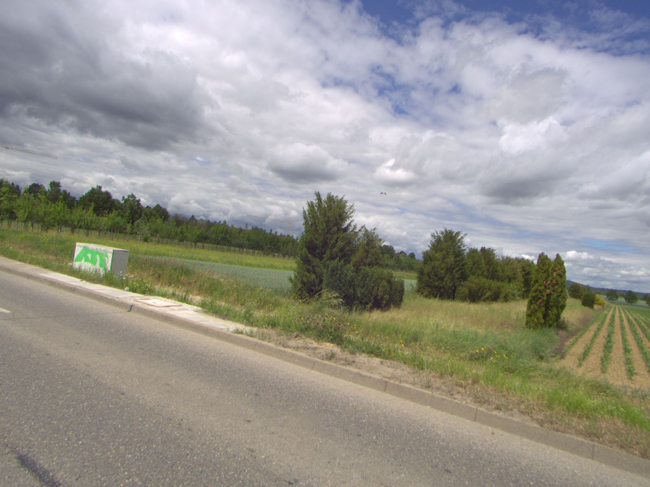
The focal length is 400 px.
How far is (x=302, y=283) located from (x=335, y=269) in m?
2.44

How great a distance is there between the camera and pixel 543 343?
14.4 m

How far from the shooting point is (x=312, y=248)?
62.5 ft

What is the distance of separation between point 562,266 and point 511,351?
1041 centimetres

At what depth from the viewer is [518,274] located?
49.0 meters

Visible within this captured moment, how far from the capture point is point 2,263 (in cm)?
1099

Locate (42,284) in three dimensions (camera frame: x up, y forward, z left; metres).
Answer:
(-0.86, 9.00, 6.19)

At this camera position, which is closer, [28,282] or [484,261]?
[28,282]

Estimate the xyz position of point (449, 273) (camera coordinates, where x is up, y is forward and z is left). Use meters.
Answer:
(-2.24, 30.52, -9.59)

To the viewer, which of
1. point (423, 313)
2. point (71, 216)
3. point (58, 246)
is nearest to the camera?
point (423, 313)

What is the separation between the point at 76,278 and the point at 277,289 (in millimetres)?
11359

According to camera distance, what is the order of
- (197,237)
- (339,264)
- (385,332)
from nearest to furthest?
(385,332) < (339,264) < (197,237)

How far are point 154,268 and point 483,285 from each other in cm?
2532

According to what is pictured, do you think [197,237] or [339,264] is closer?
[339,264]

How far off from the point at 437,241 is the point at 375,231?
10890mm

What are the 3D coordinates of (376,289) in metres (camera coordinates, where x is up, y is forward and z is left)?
(-2.08, 18.64, -2.44)

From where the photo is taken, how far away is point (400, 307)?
69.4 ft

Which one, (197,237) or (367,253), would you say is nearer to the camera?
(367,253)

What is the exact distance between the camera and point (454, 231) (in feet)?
107

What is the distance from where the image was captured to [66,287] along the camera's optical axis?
28.0ft

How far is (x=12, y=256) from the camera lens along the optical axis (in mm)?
12416

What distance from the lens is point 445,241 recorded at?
32310 millimetres

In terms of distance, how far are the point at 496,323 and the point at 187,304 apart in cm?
1622
